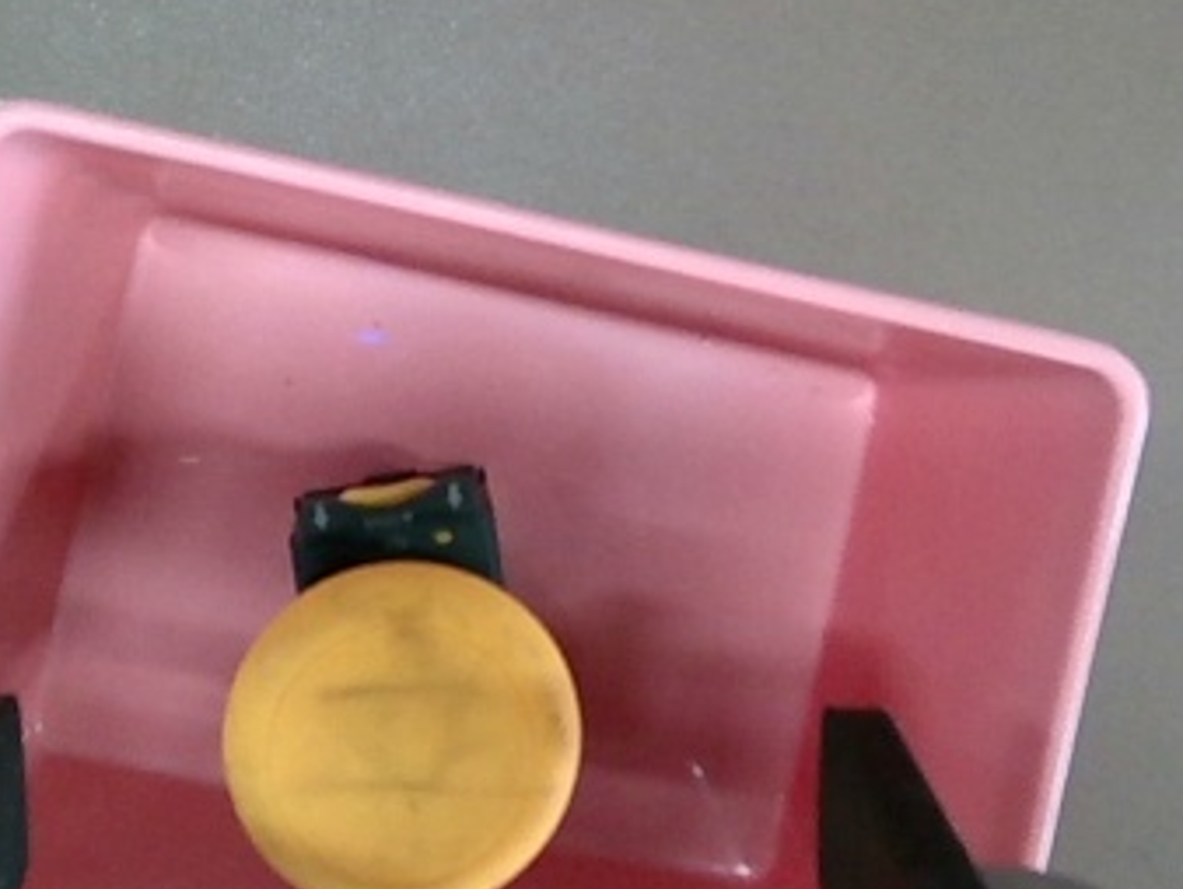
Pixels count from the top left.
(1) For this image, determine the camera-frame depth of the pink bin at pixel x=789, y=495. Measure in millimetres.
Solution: 230 millimeters.
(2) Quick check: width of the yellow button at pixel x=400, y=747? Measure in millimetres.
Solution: 38 millimeters.
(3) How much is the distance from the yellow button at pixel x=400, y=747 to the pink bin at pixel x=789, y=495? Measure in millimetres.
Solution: 104 millimeters.
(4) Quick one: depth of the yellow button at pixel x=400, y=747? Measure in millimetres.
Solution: 144 millimeters.
